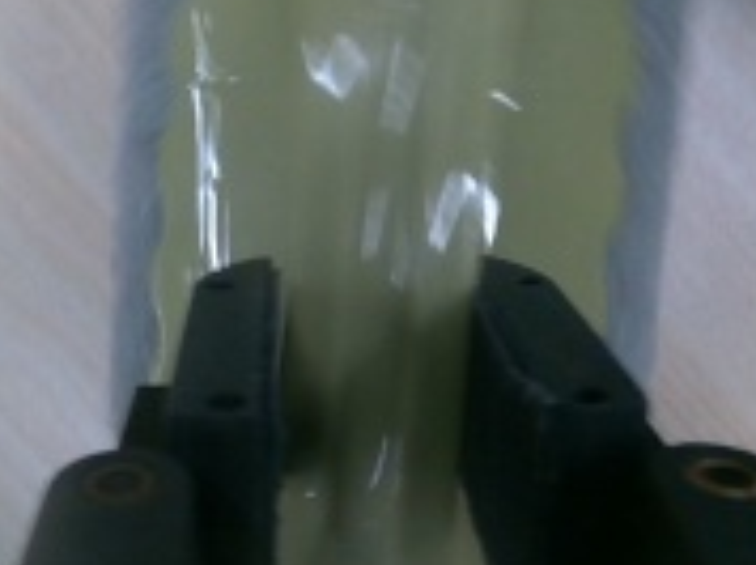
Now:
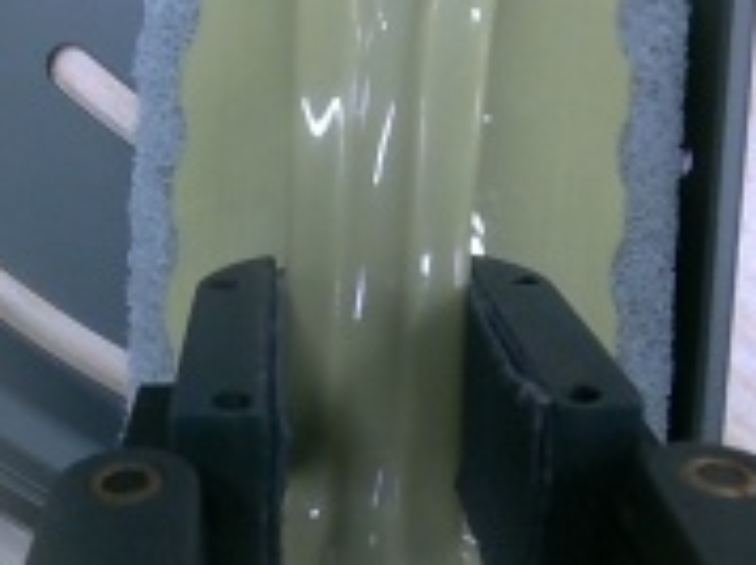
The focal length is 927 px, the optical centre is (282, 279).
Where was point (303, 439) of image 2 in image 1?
moved
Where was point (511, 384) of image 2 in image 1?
on the gripper
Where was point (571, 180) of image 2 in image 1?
moved
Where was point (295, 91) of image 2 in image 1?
moved
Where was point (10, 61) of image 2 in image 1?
out of view
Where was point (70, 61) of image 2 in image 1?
out of view
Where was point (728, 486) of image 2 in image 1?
on the gripper
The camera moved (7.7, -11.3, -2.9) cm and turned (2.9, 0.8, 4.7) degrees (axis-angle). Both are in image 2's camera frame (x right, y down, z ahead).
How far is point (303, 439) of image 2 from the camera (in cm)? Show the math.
Match in image 1: it moved, so can't triangulate
Estimated depth ≈ 9.9 cm
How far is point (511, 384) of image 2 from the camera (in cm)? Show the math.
Match in image 1: it moves with the camera, so can't triangulate
Estimated depth ≈ 8.2 cm
